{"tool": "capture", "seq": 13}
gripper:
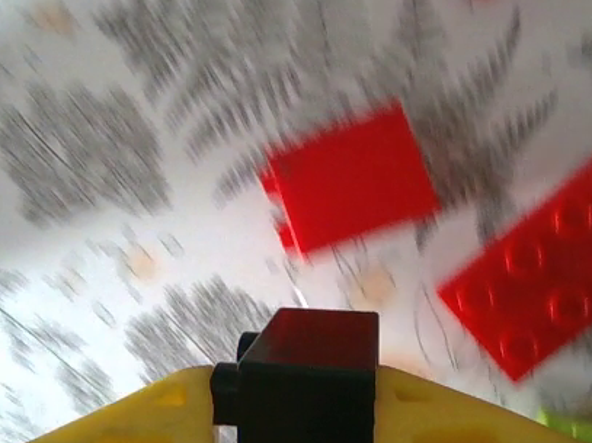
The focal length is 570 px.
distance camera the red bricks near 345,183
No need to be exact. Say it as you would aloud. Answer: one hundred forty-nine millimetres
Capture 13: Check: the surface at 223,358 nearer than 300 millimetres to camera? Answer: yes
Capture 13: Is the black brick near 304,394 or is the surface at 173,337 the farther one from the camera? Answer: the surface at 173,337
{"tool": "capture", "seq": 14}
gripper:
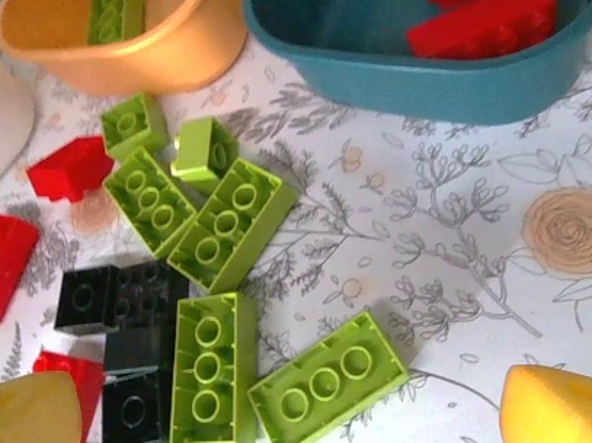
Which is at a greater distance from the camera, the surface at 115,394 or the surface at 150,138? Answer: the surface at 150,138
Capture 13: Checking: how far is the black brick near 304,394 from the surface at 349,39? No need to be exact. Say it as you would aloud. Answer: one hundred thirty-three millimetres
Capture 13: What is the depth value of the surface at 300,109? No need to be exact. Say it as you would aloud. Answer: one hundred eighty-four millimetres
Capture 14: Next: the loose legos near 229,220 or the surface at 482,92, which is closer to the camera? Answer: the surface at 482,92
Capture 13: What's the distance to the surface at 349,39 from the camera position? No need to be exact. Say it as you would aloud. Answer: one hundred eighty-one millimetres
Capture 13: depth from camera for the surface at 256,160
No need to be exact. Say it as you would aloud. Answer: one hundred eighty-seven millimetres
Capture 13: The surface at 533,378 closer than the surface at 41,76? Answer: yes
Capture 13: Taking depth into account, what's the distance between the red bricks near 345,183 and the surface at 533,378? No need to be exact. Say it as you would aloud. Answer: eighty millimetres
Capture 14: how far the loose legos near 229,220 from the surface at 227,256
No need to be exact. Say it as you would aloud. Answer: nineteen millimetres
